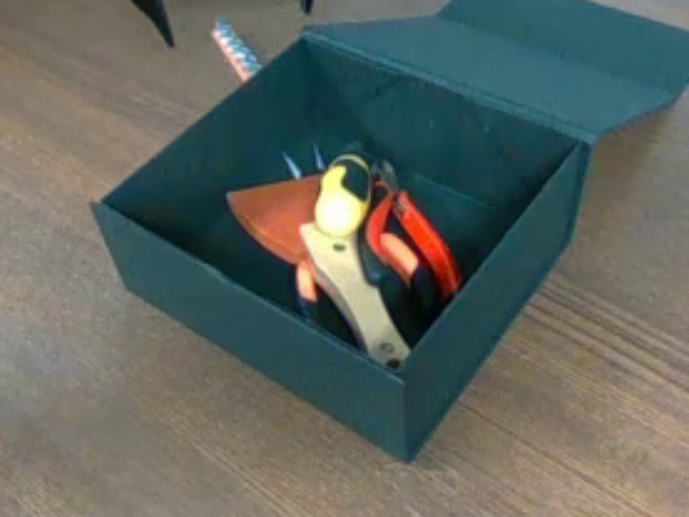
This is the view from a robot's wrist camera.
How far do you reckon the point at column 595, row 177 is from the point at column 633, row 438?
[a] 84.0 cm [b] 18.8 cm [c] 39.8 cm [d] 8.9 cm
b
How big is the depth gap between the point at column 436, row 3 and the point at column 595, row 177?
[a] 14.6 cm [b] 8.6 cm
a
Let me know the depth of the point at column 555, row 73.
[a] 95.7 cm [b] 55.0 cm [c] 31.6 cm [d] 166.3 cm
b
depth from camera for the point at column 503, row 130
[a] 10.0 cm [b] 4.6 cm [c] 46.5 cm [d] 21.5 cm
c
